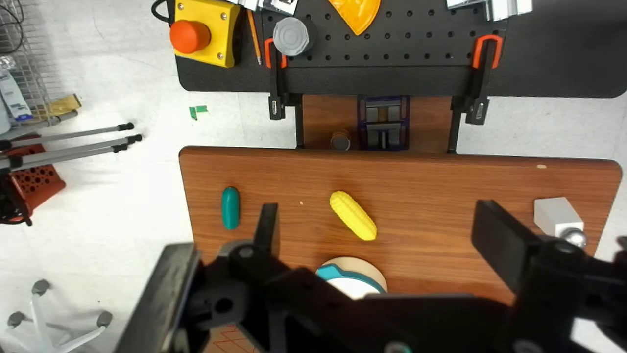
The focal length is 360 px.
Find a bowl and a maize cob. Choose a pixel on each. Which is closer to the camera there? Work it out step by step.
Bowl: pixel (360, 265), depth: about 55.3 cm
Maize cob: pixel (354, 216), depth: about 50.0 cm
Compare the depths: 50.0 < 55.3
Answer: maize cob
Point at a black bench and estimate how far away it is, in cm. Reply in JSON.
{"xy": [372, 79], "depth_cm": 50.0}
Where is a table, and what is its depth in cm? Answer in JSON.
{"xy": [421, 178], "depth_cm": 49.8}
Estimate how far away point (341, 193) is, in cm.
50.7
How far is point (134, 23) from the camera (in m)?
1.30
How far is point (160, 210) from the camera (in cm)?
166.8
